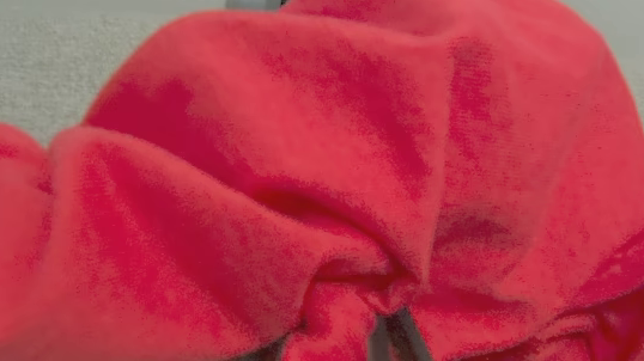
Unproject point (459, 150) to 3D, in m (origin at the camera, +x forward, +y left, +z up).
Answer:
(0.094, -0.022, 0.005)

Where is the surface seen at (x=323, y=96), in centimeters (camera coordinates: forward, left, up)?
(8.9, 0.0, 1.2)

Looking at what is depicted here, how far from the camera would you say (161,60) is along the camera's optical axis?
9.4cm

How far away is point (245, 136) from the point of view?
85 mm

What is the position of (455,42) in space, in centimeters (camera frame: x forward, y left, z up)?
(9.0, -2.0, 2.1)

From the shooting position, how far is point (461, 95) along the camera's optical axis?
0.299 feet

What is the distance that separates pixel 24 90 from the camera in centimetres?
21.7

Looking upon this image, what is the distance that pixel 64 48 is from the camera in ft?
0.812

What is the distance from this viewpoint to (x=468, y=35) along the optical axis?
91mm

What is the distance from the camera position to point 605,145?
0.368ft

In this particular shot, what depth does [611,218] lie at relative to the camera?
11.0 cm

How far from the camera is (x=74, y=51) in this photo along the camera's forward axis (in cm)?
24.8
